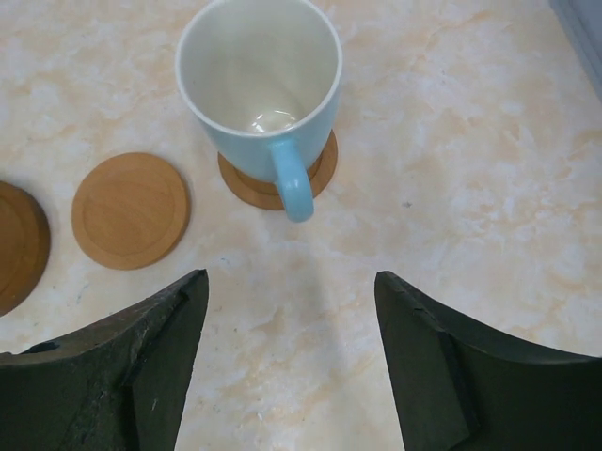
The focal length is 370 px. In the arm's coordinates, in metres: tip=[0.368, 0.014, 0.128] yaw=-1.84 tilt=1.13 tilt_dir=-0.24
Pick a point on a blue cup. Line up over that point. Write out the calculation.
Blue cup: pixel (260, 61)
Where the gripper would land: (304, 299)
Offset right in the picture ≈ -0.024 m
Offset up in the picture ≈ 0.140 m
Picture right, in the arm's axes = (cos(yaw), sin(yaw)) = (cos(-1.84), sin(-1.84)) = (-0.266, -0.964)
Picture up, in the arm's axes = (-sin(yaw), cos(yaw)) = (0.964, -0.266)
Move = offset right · picture right + offset up · picture up = -0.024 · (-0.266, -0.964) + 0.140 · (0.964, -0.266) = (0.141, -0.014) m
Target = tip + move = (0.368, 0.014) + (0.141, -0.014) = (0.509, 0.000) m
Distance to move = √(0.141² + (-0.014)²) = 0.142 m
Already lined up (within 0.02 m)? 0.142 ≥ 0.02, so no
